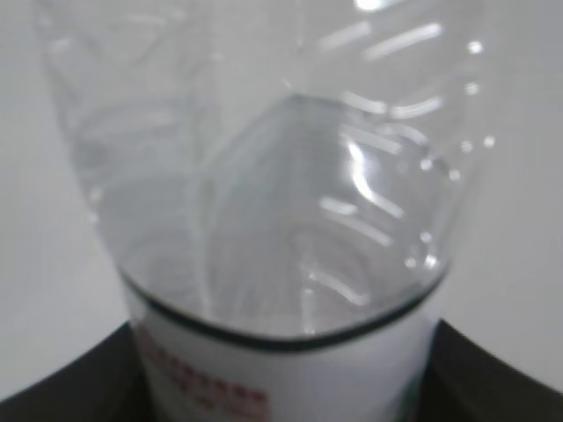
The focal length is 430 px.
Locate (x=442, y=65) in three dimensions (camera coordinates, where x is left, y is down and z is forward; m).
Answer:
(-0.137, -0.112, 0.376)

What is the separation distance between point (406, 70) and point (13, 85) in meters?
0.300

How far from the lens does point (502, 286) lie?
30.4 cm

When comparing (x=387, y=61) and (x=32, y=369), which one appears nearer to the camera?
(x=32, y=369)

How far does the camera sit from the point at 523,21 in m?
0.360

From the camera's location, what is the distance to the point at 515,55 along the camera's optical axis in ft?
1.209

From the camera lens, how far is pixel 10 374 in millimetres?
277

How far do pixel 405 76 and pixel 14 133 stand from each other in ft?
0.994

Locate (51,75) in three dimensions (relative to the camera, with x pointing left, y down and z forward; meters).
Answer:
(0.163, -0.084, 0.306)

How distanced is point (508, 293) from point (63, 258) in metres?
0.324

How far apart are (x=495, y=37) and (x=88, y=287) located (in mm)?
400

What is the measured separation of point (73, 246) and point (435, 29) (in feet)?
1.142

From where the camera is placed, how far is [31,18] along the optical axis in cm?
28.5

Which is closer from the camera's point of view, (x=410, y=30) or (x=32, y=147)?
(x=32, y=147)

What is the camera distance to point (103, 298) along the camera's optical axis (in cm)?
36.9

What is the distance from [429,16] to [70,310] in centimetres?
38.3

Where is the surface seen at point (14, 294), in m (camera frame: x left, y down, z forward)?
(0.173, 0.064, 0.280)

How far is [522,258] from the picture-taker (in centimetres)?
30.7

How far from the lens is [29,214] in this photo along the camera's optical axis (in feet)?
0.952

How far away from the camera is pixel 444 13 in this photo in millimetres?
374
